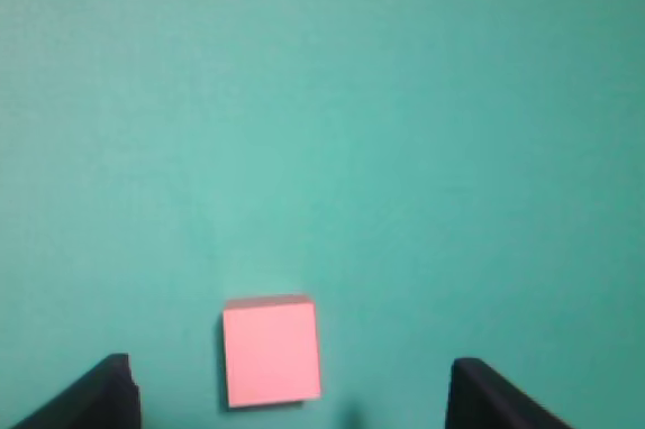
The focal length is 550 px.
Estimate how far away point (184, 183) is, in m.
0.20
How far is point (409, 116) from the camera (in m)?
0.21
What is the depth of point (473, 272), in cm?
20.9
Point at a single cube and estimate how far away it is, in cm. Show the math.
Pixel: (272, 352)
Edges: (222, 354), (320, 347)
Size in pixels = √((320 − 222)² + (354 − 347)²) = 98 px
Physical size ≈ 3.1 cm
Depth = focal length × physical size / size in pixels = 550 × 3.1 / 98 = 17.4 cm
